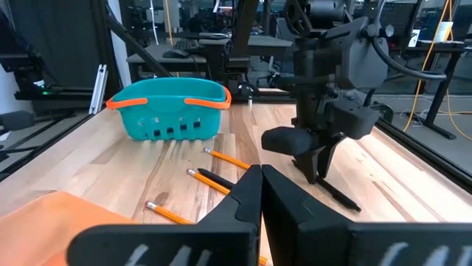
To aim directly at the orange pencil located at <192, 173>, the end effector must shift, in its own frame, down.
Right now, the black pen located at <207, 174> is 29.8 centimeters from the gripper tips.
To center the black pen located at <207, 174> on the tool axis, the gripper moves 6.4 centimeters left and 14.6 centimeters down.
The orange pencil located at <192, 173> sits 30.5 centimeters from the gripper's fingertips.
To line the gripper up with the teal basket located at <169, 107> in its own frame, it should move 14.2 centimeters left and 5.6 centimeters down.
